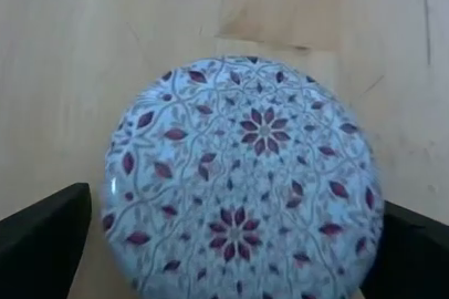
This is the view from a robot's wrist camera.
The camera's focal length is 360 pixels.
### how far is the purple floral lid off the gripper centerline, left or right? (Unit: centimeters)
Right by 0.4 cm.

